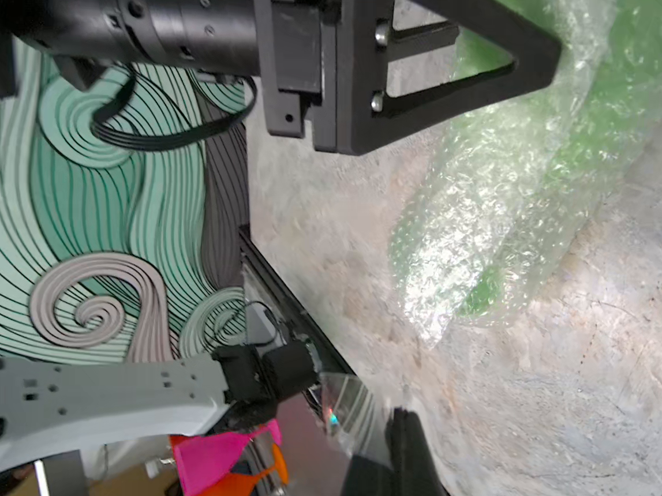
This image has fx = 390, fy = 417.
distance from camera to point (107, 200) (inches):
26
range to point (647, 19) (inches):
5
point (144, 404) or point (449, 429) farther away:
point (144, 404)
